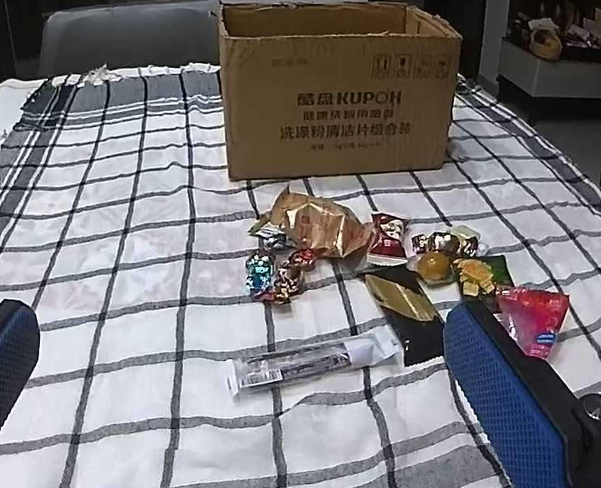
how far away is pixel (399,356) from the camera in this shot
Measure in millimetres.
325 millimetres
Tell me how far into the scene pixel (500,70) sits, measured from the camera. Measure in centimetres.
253.4 centimetres
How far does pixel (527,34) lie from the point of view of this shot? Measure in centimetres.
220.9 centimetres
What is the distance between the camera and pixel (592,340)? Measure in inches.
12.9 inches
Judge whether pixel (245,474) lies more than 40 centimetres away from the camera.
no
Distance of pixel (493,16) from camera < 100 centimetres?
no
